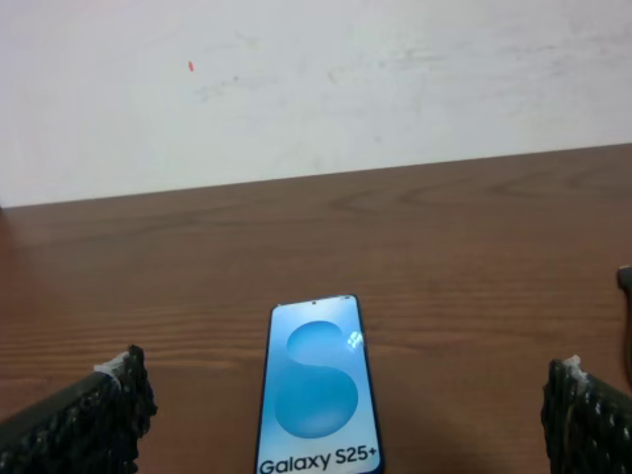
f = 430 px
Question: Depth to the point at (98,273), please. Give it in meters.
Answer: Looks like 0.485m.

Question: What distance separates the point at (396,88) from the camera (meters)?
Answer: Approximately 0.553m.

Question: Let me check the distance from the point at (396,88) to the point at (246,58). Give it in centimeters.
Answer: About 19.7cm, straight-line.

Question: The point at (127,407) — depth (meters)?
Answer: That's 0.095m.

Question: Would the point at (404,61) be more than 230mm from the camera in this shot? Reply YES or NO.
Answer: YES

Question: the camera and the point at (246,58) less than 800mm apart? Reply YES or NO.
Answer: YES

